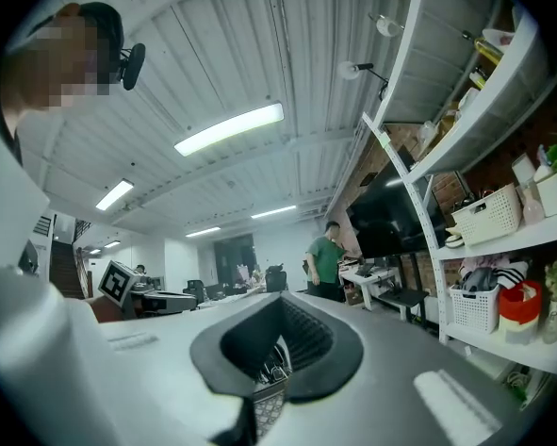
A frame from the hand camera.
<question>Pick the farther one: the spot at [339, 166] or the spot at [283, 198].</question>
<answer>The spot at [283, 198]</answer>
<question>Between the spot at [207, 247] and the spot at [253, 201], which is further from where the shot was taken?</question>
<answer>The spot at [207, 247]</answer>
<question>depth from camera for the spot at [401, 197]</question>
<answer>0.87m</answer>
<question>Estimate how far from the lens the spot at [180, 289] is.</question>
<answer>3.44m</answer>
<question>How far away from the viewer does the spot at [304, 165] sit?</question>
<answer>2.71m</answer>
